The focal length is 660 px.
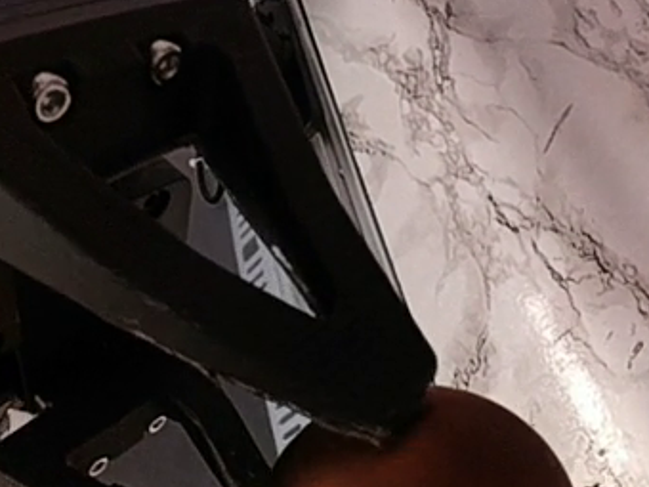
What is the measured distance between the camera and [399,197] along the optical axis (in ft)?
1.275

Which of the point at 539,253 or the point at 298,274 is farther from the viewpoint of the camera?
the point at 539,253

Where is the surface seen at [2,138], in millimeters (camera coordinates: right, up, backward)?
(-41, 12, -76)

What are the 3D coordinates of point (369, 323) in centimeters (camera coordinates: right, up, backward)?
(0.6, -1.0, -8.5)

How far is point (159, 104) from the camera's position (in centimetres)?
10.2

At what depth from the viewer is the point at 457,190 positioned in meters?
0.356

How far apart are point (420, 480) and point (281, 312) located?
0.027 metres

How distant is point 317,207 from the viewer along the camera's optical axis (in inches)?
3.71

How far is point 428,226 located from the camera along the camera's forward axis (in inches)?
14.38

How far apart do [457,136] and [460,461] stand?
12.12 inches

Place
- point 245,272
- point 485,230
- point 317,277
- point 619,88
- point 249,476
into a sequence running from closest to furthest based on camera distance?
point 317,277 < point 249,476 < point 619,88 < point 485,230 < point 245,272

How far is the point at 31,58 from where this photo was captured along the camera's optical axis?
0.084m

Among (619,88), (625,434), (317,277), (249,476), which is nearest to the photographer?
(317,277)

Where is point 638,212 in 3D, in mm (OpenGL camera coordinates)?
(140, 12, -270)

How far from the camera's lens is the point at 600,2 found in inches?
12.42

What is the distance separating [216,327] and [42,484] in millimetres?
86

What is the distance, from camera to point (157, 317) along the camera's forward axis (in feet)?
0.254

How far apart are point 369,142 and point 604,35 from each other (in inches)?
6.67

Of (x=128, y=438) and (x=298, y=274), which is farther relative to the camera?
(x=128, y=438)

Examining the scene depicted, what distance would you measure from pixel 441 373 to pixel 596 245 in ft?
0.337

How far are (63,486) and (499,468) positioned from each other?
3.93 inches

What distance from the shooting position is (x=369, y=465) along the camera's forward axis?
0.080 meters

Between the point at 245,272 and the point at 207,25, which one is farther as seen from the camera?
the point at 245,272
